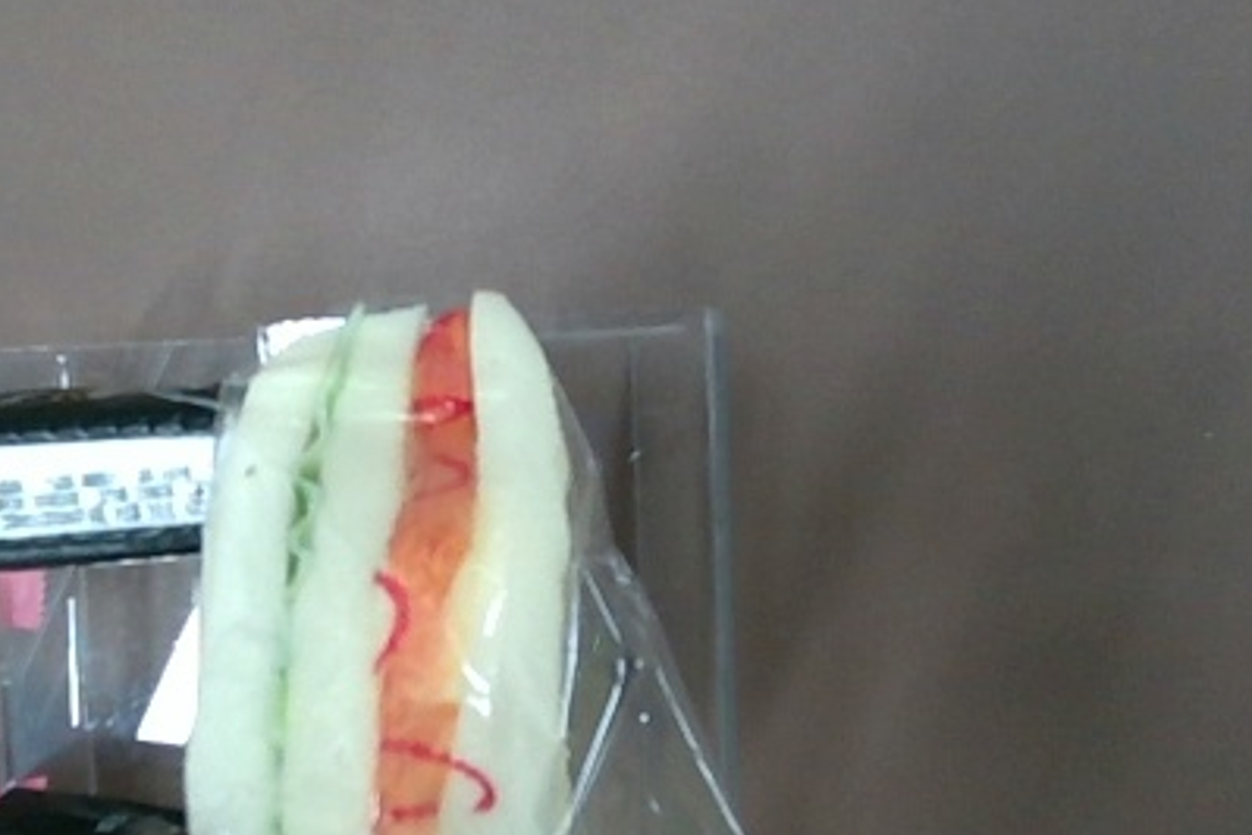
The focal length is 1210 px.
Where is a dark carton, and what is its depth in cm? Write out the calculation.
Position in the image: (32, 488)
Edges: (29, 394), (36, 569)
Apparent size = sqrt((36 - 29)^2 + (569 - 394)^2) = 175 px
Actual size ≈ 3.3 cm
Distance from the camera = focal length * actual size / apparent size = 1210 * 3.3 / 175 = 22.8 cm
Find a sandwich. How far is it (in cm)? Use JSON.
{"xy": [378, 754], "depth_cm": 13.6}
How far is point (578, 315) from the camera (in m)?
0.35
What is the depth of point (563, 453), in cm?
16.7
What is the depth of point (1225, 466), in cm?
33.0
